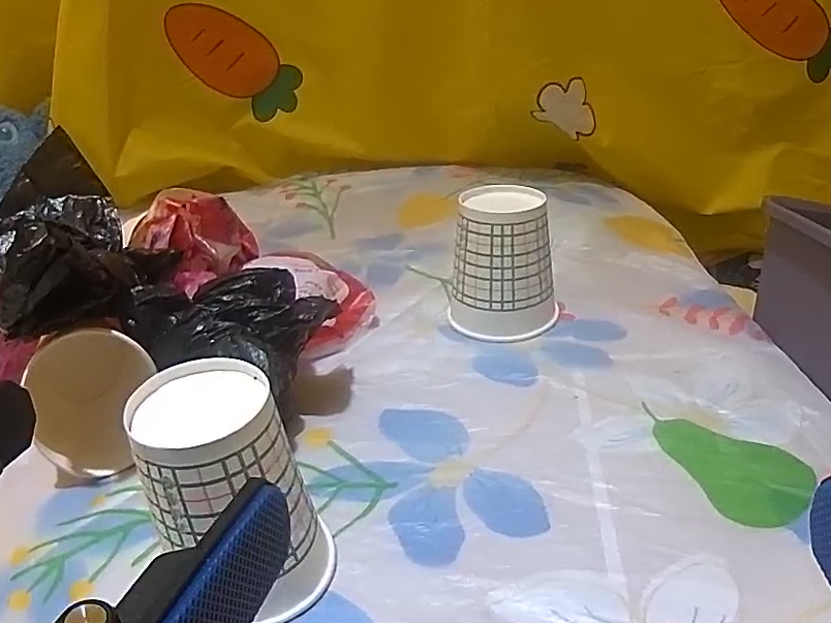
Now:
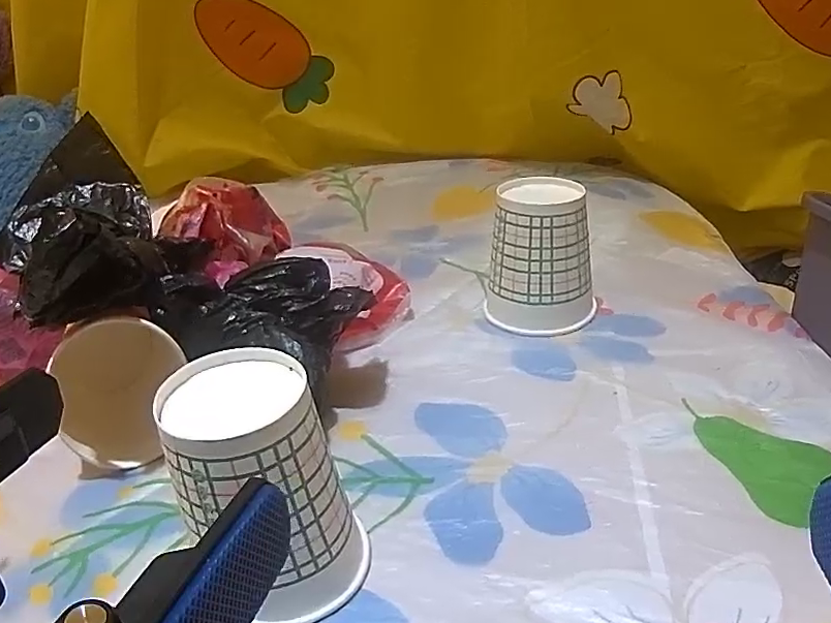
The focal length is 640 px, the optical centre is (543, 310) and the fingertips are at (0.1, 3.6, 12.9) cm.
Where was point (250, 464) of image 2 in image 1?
[216, 471]
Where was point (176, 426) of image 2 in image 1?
[145, 435]
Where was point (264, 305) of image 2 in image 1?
[231, 315]
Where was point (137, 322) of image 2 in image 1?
[109, 333]
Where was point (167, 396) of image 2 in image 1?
[137, 405]
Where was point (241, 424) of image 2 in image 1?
[207, 432]
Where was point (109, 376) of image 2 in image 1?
[81, 387]
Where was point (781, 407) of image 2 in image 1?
[739, 409]
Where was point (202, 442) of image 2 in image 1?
[170, 450]
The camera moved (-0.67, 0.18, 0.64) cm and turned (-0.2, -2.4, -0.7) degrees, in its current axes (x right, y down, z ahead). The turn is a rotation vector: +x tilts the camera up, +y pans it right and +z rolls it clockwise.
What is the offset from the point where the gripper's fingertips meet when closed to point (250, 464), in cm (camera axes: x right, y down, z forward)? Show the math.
Match in image 1: (216, 471)
Lens distortion: too large to triangulate
Depth ~ 16.3 cm
Right of the camera ~ -8.3 cm
Down from the camera ~ 4.3 cm
From the fingertips = (right, down, depth) - fingertips = (-8.3, 4.3, 16.3) - (0.1, 3.6, 12.9) = (-8.4, 0.7, 3.4) cm
Between the fingers? no
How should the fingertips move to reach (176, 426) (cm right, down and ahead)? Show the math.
Match in image 1: (145, 435)
Lens distortion: too large to triangulate
Depth ~ 16.1 cm
Right of the camera ~ -10.6 cm
Down from the camera ~ 3.3 cm
From the fingertips = (right, down, depth) - fingertips = (-10.6, 3.3, 16.1) - (0.1, 3.6, 12.9) = (-10.7, -0.3, 3.2) cm
Between the fingers? no
